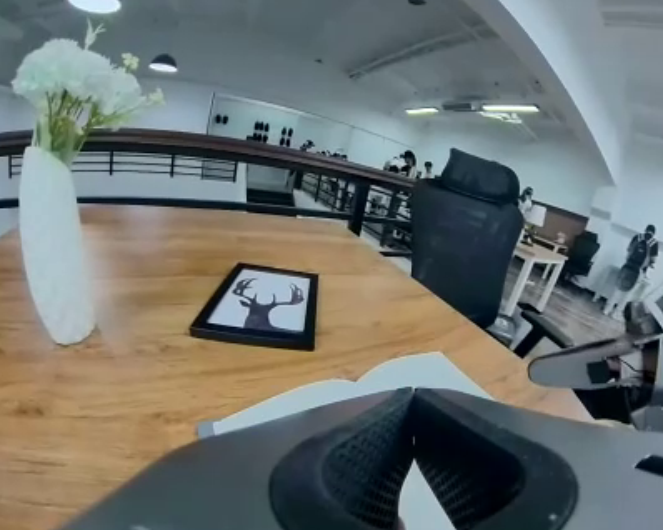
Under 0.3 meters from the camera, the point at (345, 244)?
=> no
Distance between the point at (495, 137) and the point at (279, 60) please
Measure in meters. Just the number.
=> 5.081
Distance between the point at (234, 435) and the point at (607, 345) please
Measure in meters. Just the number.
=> 0.283
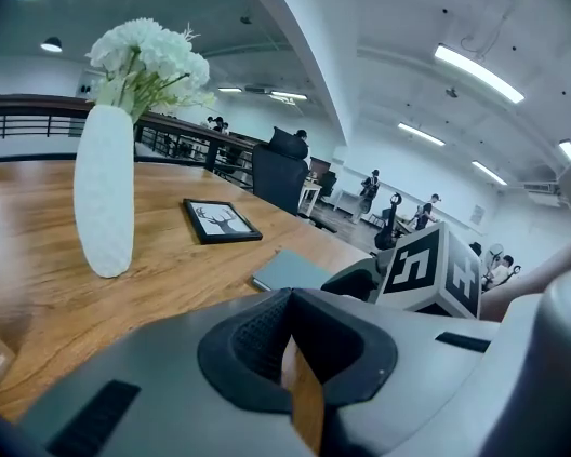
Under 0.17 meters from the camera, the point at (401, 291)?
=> yes
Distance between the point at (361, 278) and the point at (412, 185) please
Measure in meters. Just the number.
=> 5.753
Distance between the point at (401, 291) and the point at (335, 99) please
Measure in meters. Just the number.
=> 3.181
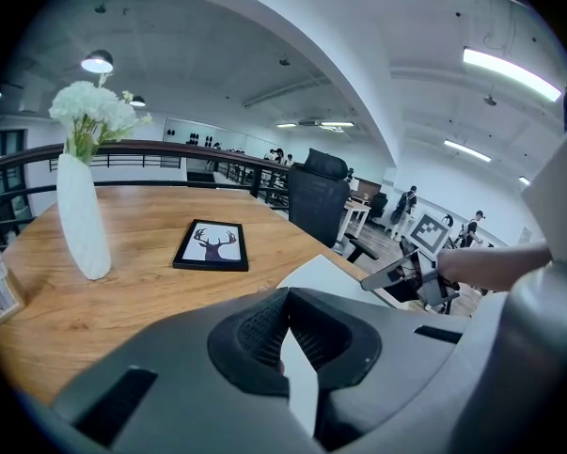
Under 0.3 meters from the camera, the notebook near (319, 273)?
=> no
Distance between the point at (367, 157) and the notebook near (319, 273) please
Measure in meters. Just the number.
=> 5.609
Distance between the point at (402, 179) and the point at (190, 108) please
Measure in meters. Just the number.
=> 7.915
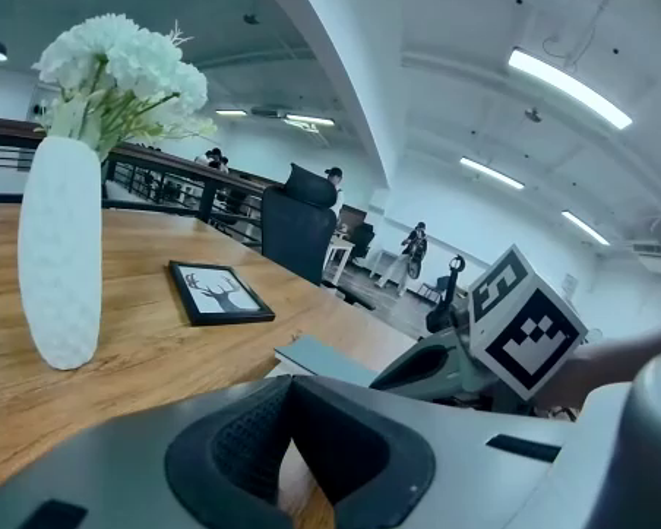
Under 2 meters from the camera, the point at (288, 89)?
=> no
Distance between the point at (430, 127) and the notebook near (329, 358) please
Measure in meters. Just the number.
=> 5.107
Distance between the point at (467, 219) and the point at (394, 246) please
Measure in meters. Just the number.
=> 1.856
